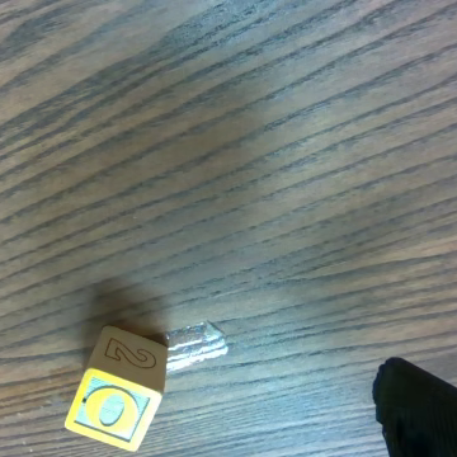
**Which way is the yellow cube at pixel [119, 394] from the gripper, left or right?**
Left

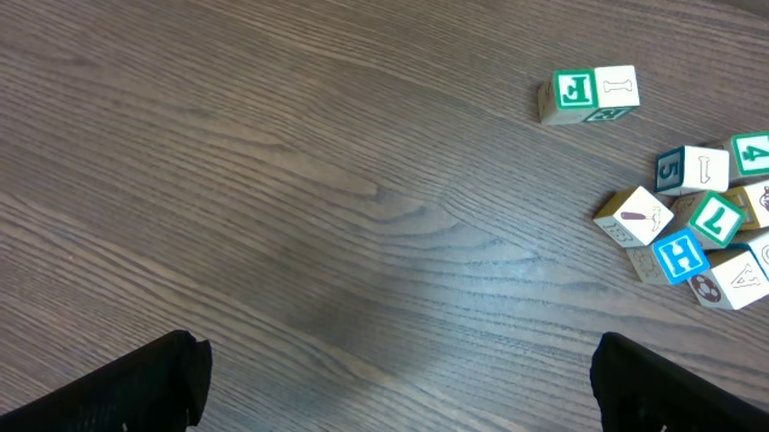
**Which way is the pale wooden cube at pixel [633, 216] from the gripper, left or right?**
Right

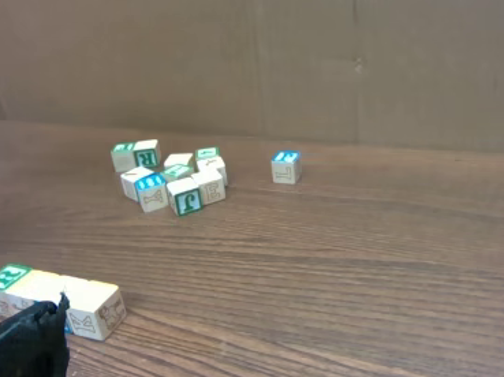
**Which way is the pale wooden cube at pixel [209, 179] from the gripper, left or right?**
Left

